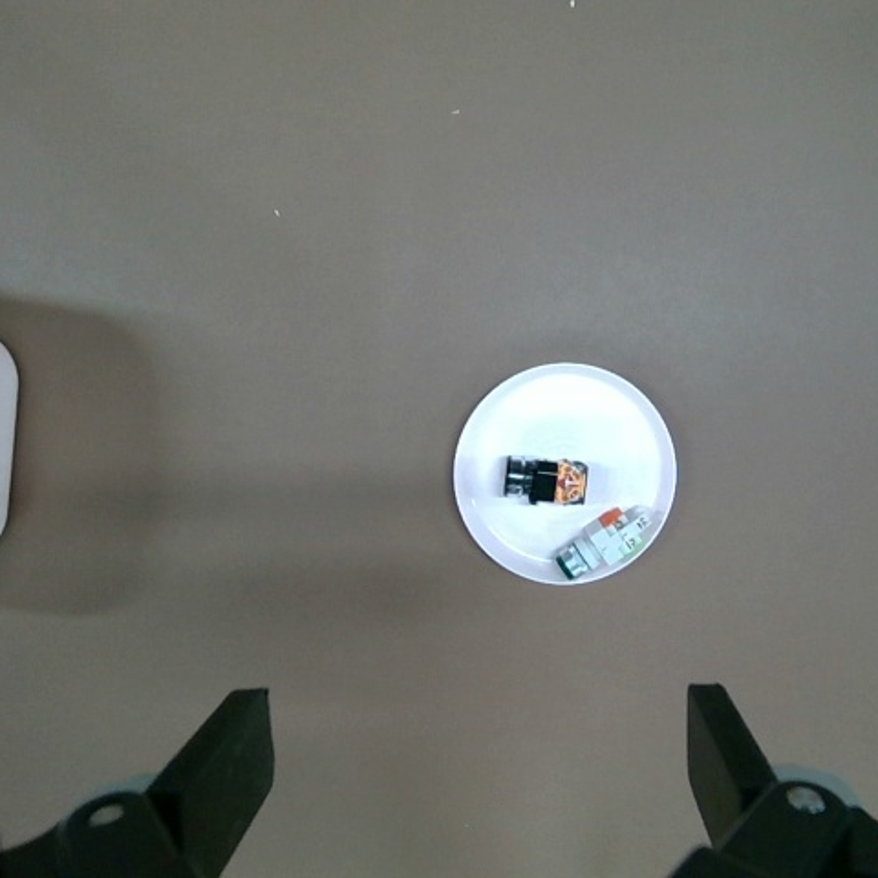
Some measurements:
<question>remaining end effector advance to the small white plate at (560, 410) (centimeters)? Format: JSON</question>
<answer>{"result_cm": 43.7}</answer>
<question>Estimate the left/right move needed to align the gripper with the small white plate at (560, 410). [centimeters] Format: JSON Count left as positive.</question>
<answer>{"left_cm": -4.4}</answer>
